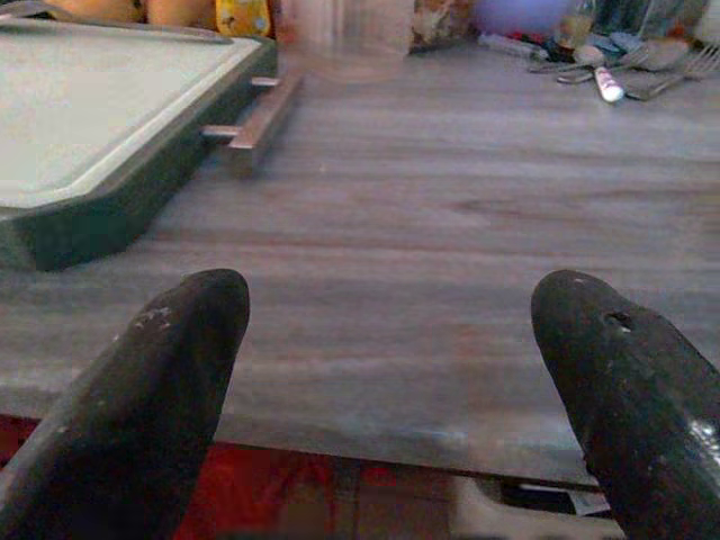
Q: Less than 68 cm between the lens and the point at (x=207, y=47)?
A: yes
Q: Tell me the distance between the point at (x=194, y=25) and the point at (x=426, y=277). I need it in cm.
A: approx. 34.2 cm
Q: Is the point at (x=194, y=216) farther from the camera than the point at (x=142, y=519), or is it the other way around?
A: the point at (x=194, y=216)
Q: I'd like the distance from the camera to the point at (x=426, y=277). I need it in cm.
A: approx. 16.1 cm
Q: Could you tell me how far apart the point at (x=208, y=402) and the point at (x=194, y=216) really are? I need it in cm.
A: approx. 11.9 cm
